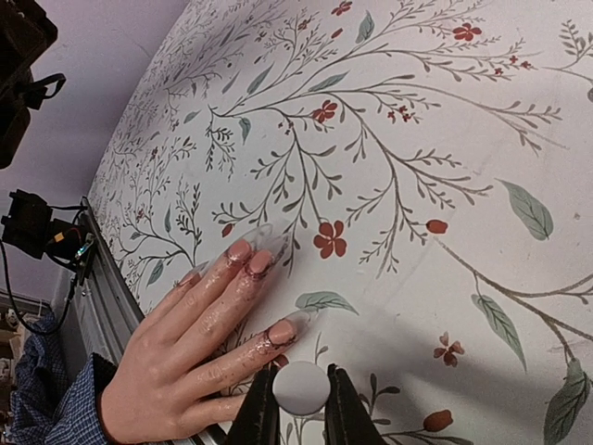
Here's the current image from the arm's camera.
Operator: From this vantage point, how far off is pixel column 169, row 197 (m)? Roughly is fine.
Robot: 0.27 m
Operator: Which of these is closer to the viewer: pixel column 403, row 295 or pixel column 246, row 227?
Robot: pixel column 403, row 295
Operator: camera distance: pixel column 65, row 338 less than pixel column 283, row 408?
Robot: no
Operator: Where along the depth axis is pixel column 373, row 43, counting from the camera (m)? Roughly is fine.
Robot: 0.16 m
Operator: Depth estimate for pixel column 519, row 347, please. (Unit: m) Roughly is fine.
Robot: 0.08 m
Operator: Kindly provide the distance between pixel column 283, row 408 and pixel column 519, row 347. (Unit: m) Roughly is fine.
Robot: 0.07 m
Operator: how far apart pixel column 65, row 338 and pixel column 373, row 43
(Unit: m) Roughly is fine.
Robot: 0.60 m
